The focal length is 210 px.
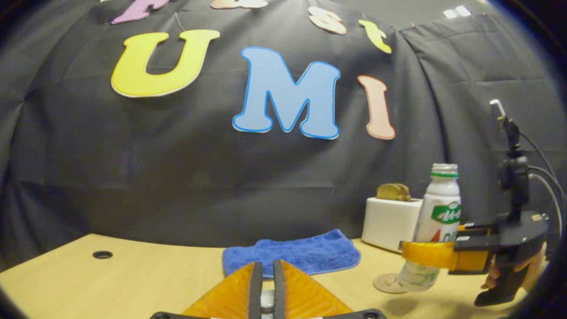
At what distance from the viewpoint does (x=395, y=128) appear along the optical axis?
770 millimetres

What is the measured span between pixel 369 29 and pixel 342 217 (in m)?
1.054

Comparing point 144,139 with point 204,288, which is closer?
point 204,288

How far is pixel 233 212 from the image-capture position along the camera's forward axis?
0.544 metres

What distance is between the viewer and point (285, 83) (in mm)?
613

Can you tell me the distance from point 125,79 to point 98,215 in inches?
18.65

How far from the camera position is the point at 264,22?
0.620m

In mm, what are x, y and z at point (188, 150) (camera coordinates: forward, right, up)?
(511, -250, 31)

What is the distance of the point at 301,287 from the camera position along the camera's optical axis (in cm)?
9.4

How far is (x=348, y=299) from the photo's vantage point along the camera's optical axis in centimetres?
27.8

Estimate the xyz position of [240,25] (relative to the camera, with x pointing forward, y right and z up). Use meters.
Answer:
(0.589, -0.142, 0.557)

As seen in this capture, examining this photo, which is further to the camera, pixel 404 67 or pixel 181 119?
pixel 404 67

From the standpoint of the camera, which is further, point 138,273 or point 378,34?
point 378,34

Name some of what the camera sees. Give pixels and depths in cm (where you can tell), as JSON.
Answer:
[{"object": "wooden table", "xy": [109, 291]}, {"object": "white teapot lid", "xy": [267, 303], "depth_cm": 7.9}, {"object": "blue cloth", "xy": [292, 253], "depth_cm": 45.4}, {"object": "round coaster", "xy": [387, 283], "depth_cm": 31.3}]

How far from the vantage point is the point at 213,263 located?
42.1 centimetres

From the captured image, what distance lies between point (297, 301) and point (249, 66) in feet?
2.146

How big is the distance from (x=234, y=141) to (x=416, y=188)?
0.727 metres

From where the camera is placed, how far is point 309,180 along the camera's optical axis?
0.622m
